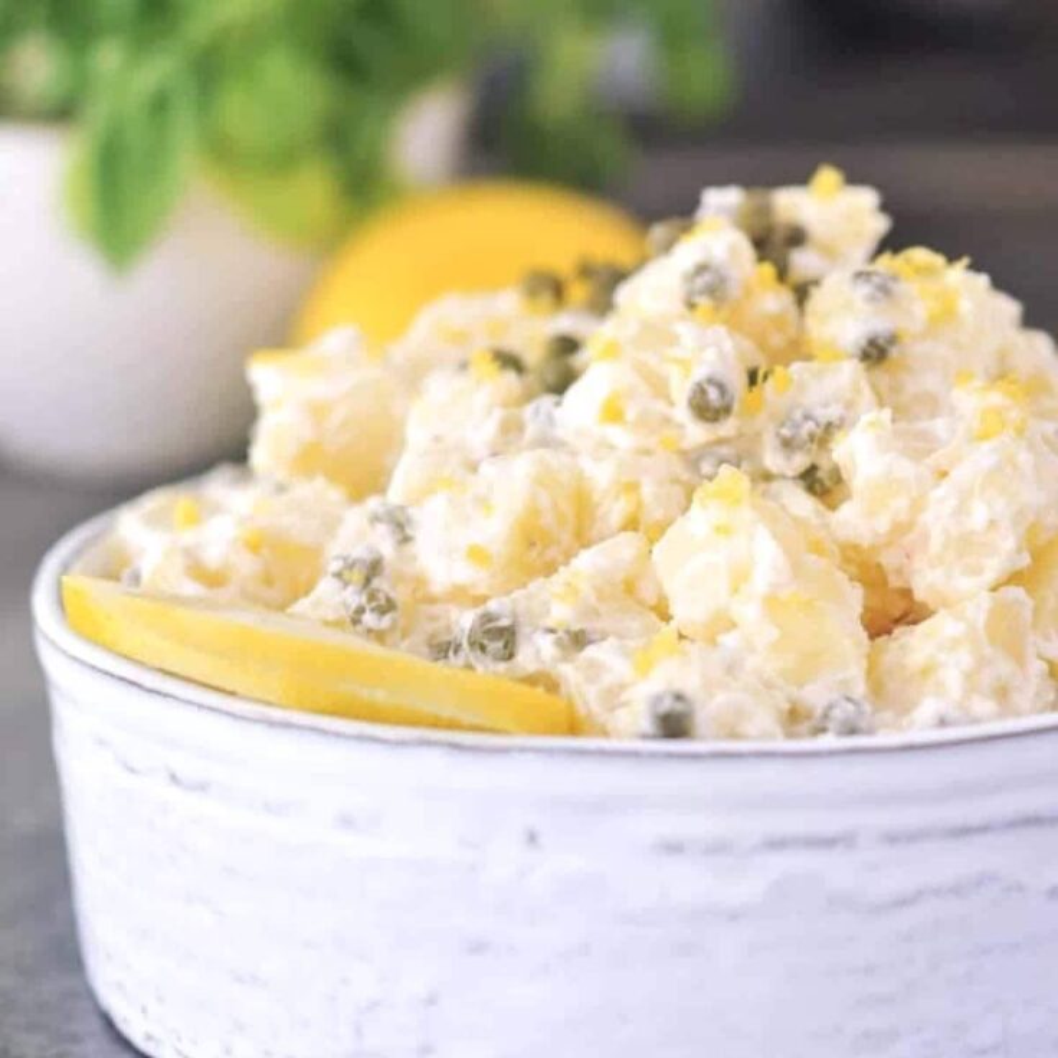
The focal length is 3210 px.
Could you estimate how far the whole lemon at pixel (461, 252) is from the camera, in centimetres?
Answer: Looks like 63.7 cm.
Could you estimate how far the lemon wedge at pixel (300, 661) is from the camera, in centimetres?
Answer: Looks like 38.9 cm.
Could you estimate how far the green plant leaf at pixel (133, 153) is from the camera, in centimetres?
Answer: Looks like 62.5 cm.
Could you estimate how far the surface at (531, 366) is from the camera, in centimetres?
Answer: Looks like 43.5 cm.
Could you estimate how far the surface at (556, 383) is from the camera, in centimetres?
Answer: Looks like 42.8 cm.
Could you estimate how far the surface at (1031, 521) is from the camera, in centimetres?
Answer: Looks like 39.4 cm.
